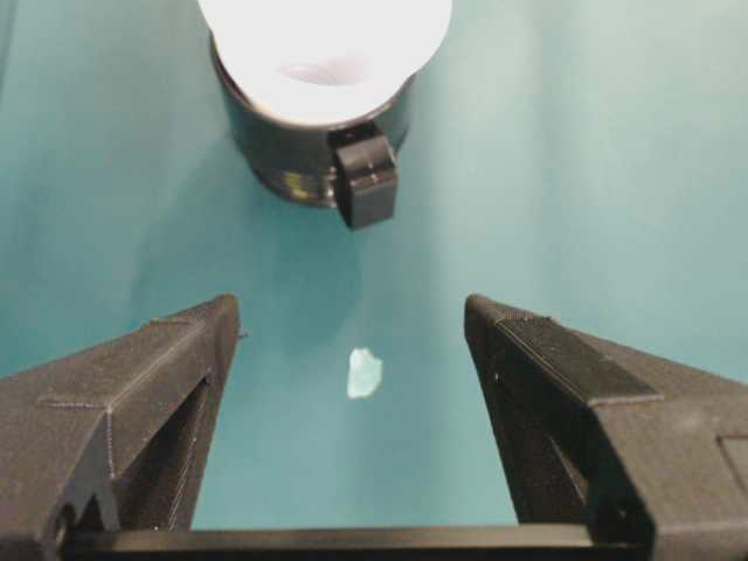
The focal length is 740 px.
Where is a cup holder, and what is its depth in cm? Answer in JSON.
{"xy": [306, 158], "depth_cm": 25.2}
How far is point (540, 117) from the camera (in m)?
0.32
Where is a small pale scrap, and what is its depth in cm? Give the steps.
Location: (364, 372)
Endpoints: (362, 399), (367, 349)
Size in pixels = sqrt((367 - 362)^2 + (399 - 349)^2) = 50 px
Real size: about 1.9 cm
Depth = focal length * real size / size in pixels = 740 * 1.9 / 50 = 28.1 cm
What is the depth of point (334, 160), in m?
0.25
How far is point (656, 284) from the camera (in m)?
0.29
